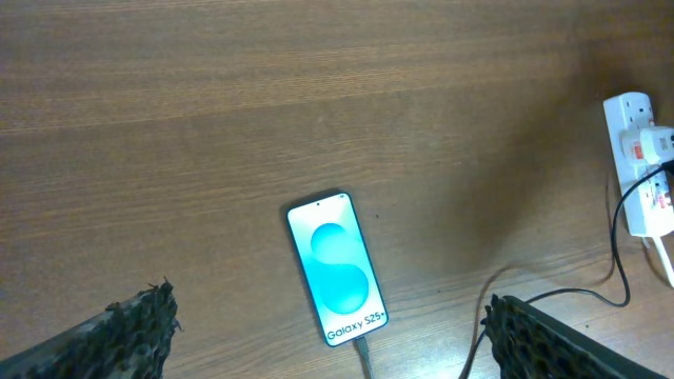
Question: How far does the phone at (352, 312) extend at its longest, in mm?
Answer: About 156 mm.

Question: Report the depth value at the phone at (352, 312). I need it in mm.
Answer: Depth: 375 mm.

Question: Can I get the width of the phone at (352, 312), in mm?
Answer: My estimate is 72 mm.

